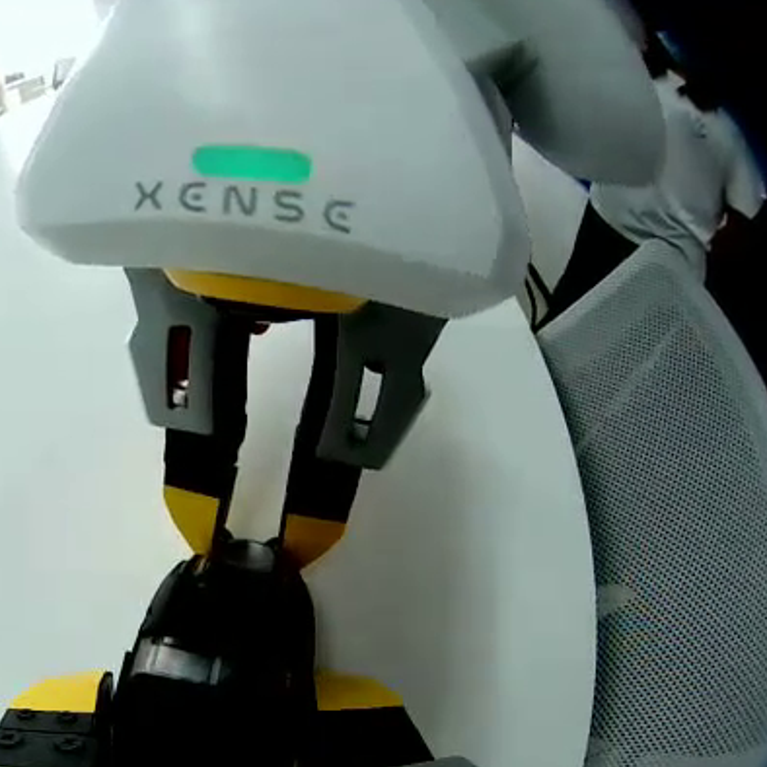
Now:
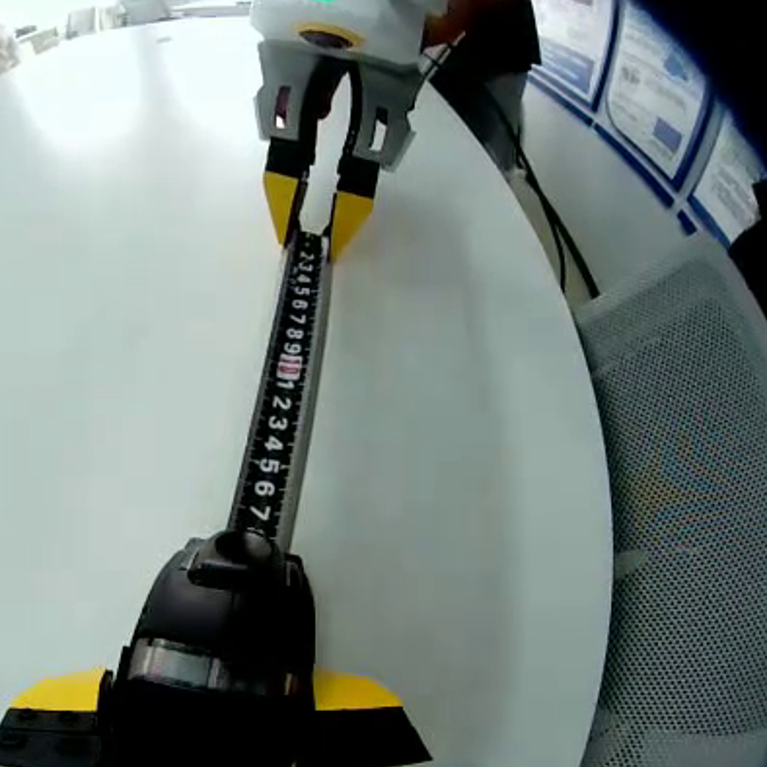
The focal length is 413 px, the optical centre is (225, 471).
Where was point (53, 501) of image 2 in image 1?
[54, 522]
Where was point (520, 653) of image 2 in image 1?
[512, 650]
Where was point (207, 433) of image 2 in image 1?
hidden
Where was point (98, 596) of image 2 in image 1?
[99, 613]
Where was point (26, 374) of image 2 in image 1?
[27, 404]
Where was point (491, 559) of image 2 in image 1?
[475, 564]
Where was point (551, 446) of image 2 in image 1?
[524, 461]
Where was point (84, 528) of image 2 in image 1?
[85, 547]
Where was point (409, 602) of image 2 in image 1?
[401, 607]
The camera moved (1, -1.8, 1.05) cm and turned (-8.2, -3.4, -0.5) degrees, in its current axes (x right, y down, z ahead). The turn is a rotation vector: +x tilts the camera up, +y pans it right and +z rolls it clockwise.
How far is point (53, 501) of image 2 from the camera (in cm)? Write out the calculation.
In image 1: (54, 522)
Lens distortion: too large to triangulate
Depth by eye ≈ 18.9 cm
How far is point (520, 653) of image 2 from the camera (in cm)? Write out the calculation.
In image 1: (512, 650)
Lens distortion: too large to triangulate
Depth by eye ≈ 14.1 cm
